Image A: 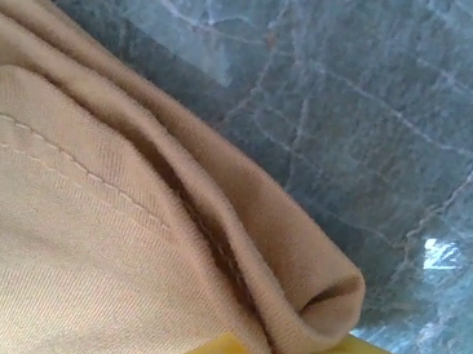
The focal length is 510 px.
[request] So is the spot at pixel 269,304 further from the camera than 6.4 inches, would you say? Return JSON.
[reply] {"answer": false}
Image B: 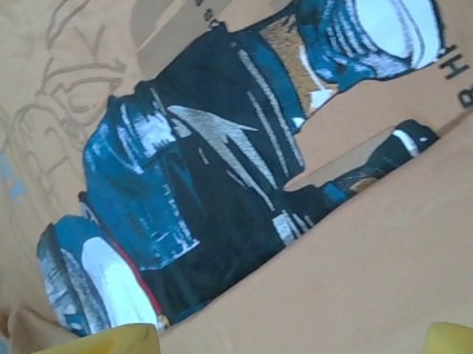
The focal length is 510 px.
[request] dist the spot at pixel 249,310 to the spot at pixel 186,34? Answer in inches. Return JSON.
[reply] {"answer_in": 5.4}
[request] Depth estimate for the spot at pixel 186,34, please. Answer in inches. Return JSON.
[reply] {"answer_in": 8.9}
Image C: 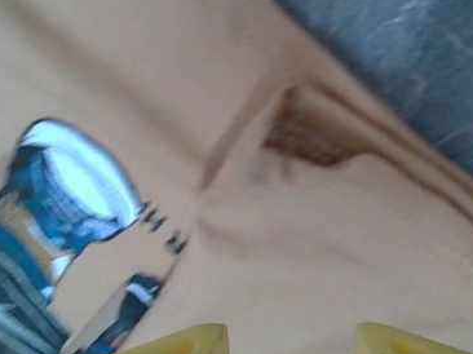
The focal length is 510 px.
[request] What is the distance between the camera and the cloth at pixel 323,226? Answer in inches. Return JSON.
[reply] {"answer_in": 5.6}
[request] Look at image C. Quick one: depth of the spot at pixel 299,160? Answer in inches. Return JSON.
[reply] {"answer_in": 5.4}
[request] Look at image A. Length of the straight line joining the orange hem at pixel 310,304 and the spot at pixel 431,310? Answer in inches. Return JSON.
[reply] {"answer_in": 0.9}
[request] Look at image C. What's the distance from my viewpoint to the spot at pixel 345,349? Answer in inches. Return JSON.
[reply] {"answer_in": 6.0}
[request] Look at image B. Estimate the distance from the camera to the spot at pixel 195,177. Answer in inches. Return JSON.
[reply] {"answer_in": 10.0}
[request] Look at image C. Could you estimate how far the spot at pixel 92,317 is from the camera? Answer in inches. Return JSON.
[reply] {"answer_in": 7.9}
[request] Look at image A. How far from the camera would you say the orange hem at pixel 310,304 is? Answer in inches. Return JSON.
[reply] {"answer_in": 3.3}
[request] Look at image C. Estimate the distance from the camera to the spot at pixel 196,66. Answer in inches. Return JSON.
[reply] {"answer_in": 5.6}
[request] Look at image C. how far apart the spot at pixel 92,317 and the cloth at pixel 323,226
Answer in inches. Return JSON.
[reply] {"answer_in": 4.2}
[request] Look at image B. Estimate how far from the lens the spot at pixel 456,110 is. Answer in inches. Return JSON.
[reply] {"answer_in": 6.1}
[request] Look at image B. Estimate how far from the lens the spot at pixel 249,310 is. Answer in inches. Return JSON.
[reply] {"answer_in": 10.1}
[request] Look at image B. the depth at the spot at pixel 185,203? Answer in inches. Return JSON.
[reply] {"answer_in": 10.4}
